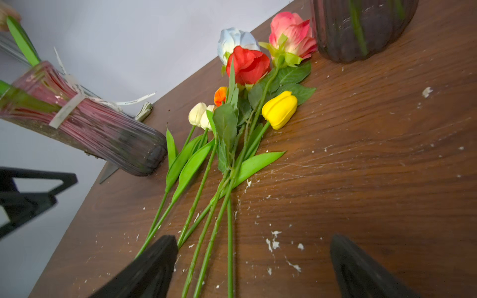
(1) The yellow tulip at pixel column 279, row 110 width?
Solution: 4.3 centimetres or so.
